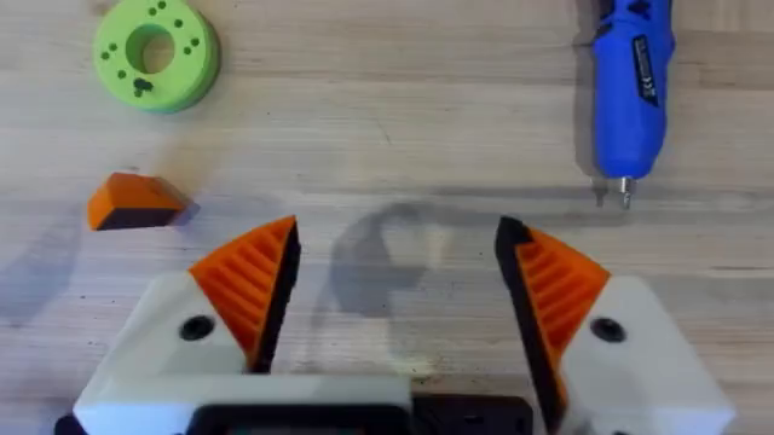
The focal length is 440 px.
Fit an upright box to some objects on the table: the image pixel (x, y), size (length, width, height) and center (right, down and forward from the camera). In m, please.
1. orange plastic block: [125, 201]; [0.035, 0.029, 0.087]; [-0.169, -0.011, 0.308] m

